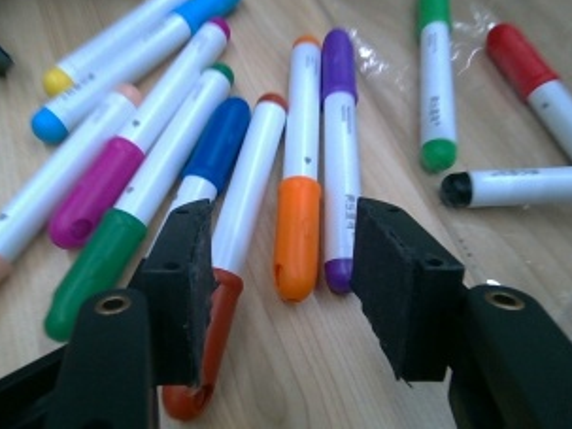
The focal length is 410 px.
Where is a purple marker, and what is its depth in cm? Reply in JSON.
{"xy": [338, 84], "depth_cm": 18.9}
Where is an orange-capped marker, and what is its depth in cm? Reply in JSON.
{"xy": [299, 188], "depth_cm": 16.0}
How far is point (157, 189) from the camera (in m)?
0.156
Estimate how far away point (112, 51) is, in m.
0.189
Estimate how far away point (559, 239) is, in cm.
17.5
